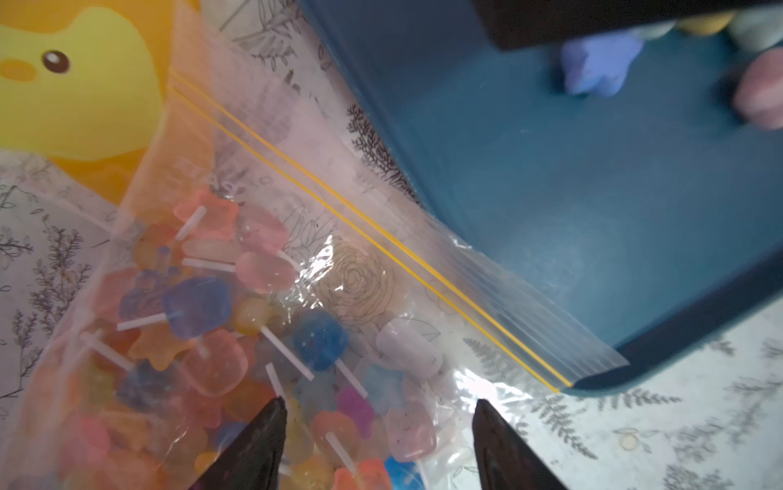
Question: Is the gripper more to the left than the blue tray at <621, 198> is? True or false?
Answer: true

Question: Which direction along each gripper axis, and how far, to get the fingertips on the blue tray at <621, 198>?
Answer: Measured from the fingertips in the gripper's frame, the blue tray at <621, 198> lies 9.3 centimetres right, 5.8 centimetres up and 4.2 centimetres forward.

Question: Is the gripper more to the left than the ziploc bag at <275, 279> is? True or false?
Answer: false

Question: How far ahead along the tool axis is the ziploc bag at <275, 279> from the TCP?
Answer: Counting only the direction the gripper points, the ziploc bag at <275, 279> is ahead of the jaw tips by 3.7 centimetres.

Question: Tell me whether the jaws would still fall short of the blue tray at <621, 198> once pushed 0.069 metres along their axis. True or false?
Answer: false

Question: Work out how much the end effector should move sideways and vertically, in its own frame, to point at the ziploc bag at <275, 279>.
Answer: To line the gripper up with the ziploc bag at <275, 279> in its own frame, it should move 4.5 centimetres left and 2.6 centimetres up.

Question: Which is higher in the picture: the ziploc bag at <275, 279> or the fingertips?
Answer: In the picture, the ziploc bag at <275, 279> appears higher than the fingertips.

